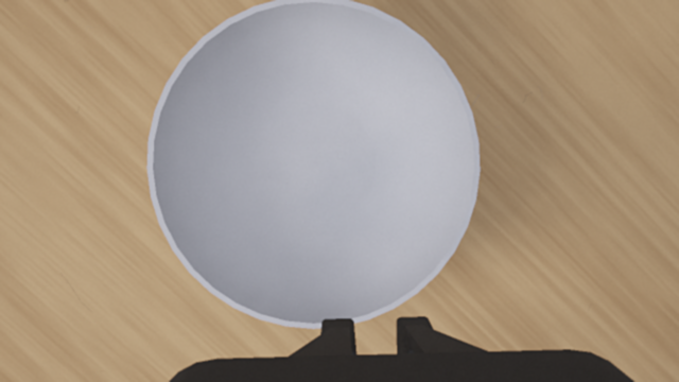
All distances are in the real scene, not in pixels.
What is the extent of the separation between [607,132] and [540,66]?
0.058 m

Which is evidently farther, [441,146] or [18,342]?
[18,342]

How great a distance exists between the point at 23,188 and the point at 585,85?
0.349 m

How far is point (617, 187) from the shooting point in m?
0.291

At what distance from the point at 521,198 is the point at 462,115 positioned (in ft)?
0.260

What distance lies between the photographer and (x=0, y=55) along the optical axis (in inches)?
11.09

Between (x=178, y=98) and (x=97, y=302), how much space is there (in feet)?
0.484

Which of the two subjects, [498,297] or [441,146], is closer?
[441,146]

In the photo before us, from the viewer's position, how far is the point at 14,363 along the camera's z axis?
30.5cm

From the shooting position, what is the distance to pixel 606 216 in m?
0.294

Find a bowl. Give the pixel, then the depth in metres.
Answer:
(313, 161), 0.285 metres

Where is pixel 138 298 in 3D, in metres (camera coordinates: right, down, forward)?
(-0.128, 0.069, 0.300)

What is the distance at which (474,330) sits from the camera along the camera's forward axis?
0.993 ft

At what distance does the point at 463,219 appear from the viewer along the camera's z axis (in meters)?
0.252

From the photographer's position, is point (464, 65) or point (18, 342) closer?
point (464, 65)

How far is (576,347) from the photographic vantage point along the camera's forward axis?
30.4cm

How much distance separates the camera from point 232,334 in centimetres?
30.3

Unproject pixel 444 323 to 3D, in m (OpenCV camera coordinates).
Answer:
(0.067, 0.085, 0.302)
